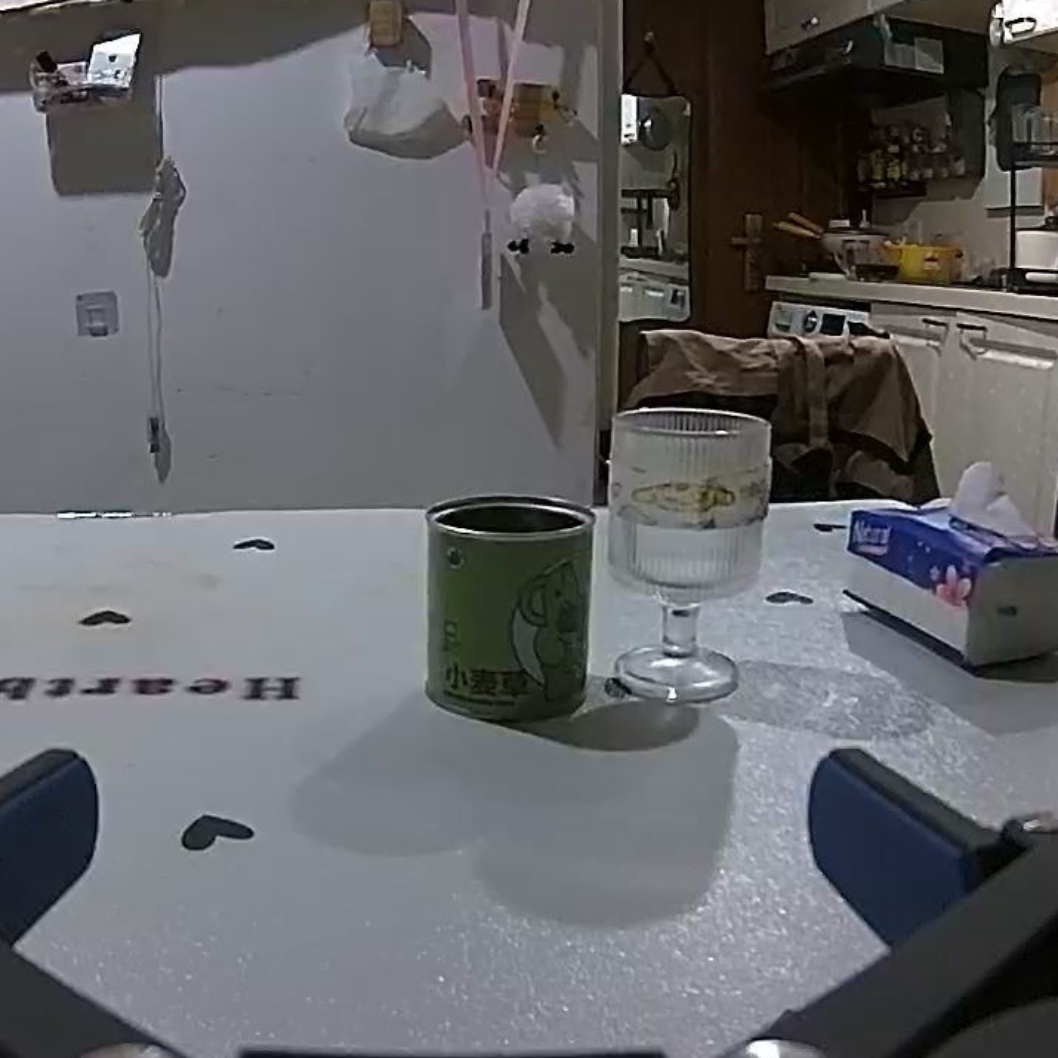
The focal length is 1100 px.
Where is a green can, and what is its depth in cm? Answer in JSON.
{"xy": [508, 557], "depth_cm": 44.8}
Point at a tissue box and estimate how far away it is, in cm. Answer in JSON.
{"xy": [993, 597], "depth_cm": 49.0}
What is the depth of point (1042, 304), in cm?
201.6
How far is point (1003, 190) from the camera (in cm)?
278.6
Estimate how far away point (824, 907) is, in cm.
30.9
